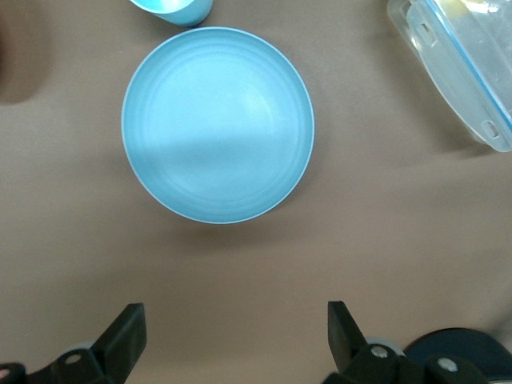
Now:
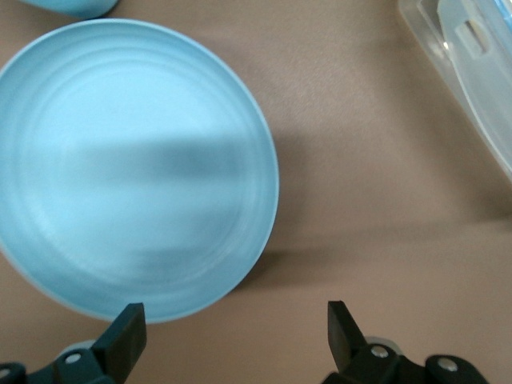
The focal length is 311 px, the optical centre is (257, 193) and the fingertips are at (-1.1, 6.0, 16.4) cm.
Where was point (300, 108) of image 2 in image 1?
[325, 79]
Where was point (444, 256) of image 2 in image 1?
[421, 177]
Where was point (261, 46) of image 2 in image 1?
[299, 40]
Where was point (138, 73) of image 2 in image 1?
[221, 60]
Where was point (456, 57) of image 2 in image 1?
[419, 44]
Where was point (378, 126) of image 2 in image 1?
[375, 90]
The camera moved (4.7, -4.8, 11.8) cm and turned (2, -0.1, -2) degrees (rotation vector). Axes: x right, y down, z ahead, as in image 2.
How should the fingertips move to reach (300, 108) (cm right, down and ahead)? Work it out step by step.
In image 1: (325, 79)
Lens distortion: small
With the camera's turn undone = (325, 79) rotated by (-2, 0.1, 2) degrees = (328, 94)
Shift in x = 328 − 300 = 28 px
Pixels from centre = 328 − 257 = 71 px
Depth = (focal length × move right − pixels from centre × move ahead) / shift = (311 × 4.7 − 71 × 11.8) / 28 = (1461.7 − 837.8) / 28 = 623.9 / 28 = 22.3 cm
Right of the camera = (x − centre x) × depth / focal length = (300 − 257) × 22.3 / 311 = 3.1 cm
Down from the camera = (y − centre y) × depth / focal length = (108 − 193) × 22.3 / 311 = -6.1 cm
Offset = (right, down, depth) − fingertips = (3.1, -6.1, 22.3) − (-1.1, 6.0, 16.4) = (4.2, -12.1, 5.9) cm
Is that point where the fingertips would close? no
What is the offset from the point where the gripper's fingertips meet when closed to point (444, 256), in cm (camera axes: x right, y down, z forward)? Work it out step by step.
In image 1: (421, 177)
Lens distortion: small
With the camera's turn undone = (421, 177) rotated by (-2, 0.1, 2) degrees = (422, 194)
Shift in y = 194 − 256 = -62 px
Pixels from centre = 194 − 193 = 1 px
Depth = (focal length × move down − pixels from centre × move ahead) / shift = (311 × (-4.8) − 1 × 11.8) / (-62) = (-1492.8 − 11.8) / (-62) = -1504.6 / (-62) = 24.3 cm
Right of the camera ≈ 14.8 cm
Down from the camera ≈ 5.0 cm
Offset = (right, down, depth) − fingertips = (14.8, 5.0, 24.3) − (-1.1, 6.0, 16.4) = (15.9, -1.0, 7.9) cm
Is that point where the fingertips would close? no
